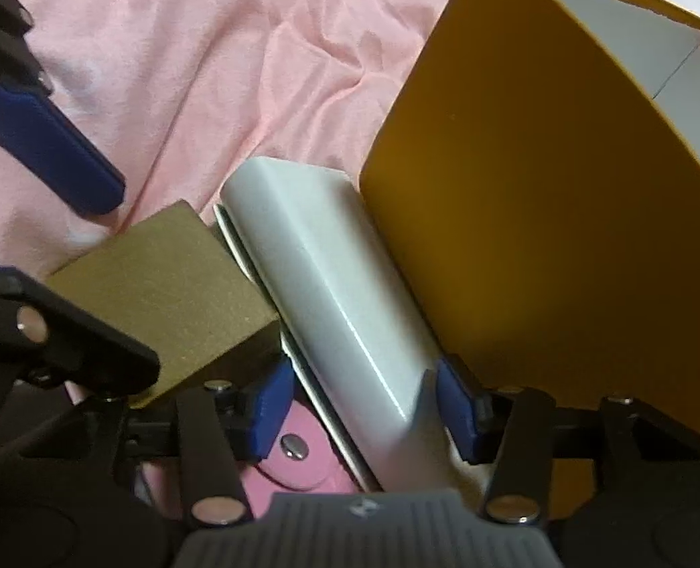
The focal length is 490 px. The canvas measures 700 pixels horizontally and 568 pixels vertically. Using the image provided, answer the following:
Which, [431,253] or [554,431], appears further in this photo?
[431,253]

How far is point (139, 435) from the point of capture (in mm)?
84

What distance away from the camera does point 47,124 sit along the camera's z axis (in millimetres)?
116

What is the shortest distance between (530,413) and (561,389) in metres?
0.048

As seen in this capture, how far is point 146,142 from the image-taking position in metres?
0.163

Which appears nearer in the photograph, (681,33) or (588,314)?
(588,314)

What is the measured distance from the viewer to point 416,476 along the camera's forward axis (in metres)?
0.126

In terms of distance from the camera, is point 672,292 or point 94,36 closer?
point 672,292

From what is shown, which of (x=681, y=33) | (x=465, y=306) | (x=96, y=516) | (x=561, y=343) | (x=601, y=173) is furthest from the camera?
(x=681, y=33)

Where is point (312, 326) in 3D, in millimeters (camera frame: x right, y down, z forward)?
(-10, 12, 140)

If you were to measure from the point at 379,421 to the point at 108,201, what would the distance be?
4.17 inches

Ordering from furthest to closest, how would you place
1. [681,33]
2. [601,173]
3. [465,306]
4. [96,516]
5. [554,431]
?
[681,33], [465,306], [601,173], [554,431], [96,516]

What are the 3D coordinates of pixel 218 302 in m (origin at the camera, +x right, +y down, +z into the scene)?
(-0.037, 0.006, 0.140)

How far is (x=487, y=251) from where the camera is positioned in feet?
0.469

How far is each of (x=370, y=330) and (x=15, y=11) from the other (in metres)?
0.143

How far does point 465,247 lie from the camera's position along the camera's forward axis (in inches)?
5.92

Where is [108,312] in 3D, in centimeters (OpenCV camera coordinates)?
(-6.8, 0.9, 13.0)

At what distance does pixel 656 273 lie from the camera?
0.324 ft

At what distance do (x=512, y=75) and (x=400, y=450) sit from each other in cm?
10.3

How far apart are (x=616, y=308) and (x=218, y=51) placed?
6.89 inches

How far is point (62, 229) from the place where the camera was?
13.6 centimetres

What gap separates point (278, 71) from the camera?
0.730 ft

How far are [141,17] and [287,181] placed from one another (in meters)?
0.084
